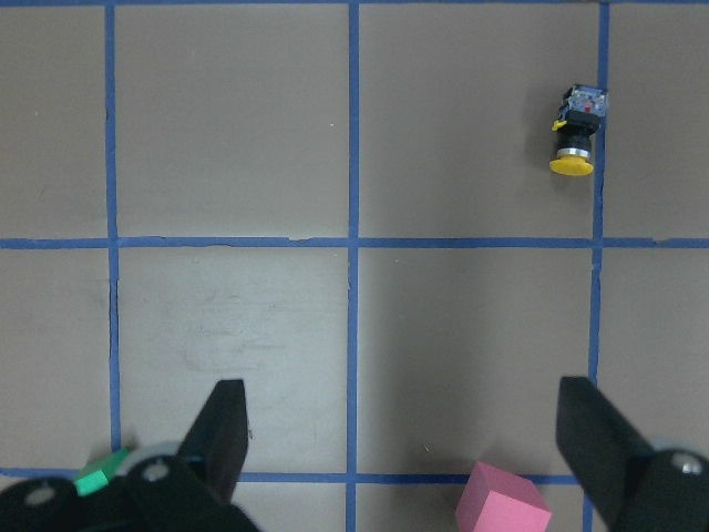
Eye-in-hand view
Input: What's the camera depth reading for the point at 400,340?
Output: about 20 inches
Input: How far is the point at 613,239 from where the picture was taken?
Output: about 20 inches
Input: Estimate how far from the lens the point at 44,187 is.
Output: about 20 inches
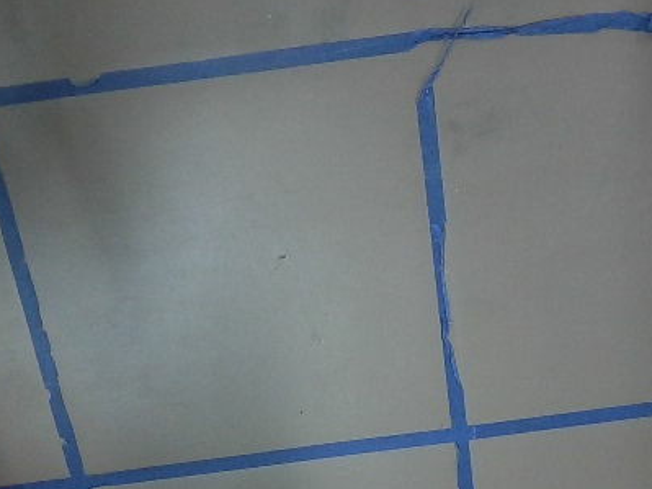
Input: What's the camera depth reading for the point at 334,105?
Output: about 17 inches
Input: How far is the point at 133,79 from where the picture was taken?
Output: about 17 inches
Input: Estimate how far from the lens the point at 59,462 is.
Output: about 19 inches
